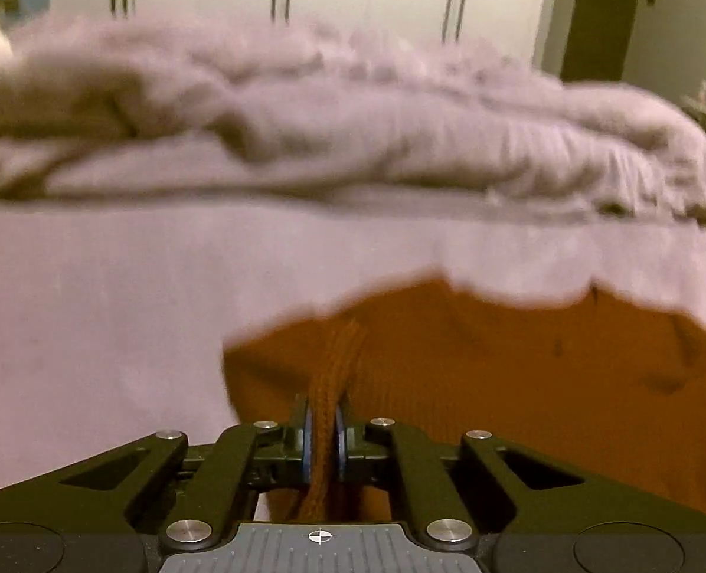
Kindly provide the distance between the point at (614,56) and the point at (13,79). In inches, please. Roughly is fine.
Approx. 146 inches.
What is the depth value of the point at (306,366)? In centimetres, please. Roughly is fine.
Approx. 27 centimetres.
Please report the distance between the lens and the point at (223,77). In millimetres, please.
Approx. 535 millimetres.
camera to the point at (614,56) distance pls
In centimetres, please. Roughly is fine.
Approx. 266 centimetres.
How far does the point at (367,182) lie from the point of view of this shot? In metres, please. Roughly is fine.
Approx. 0.50 metres.
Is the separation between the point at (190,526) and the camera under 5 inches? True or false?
True.
